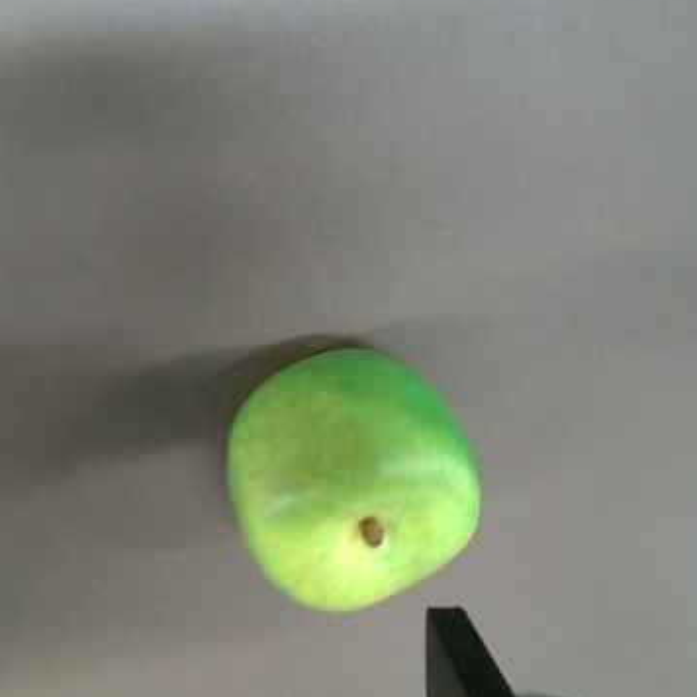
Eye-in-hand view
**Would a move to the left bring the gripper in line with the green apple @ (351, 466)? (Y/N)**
N.

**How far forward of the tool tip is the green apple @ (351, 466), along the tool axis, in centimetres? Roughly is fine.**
About 6cm.

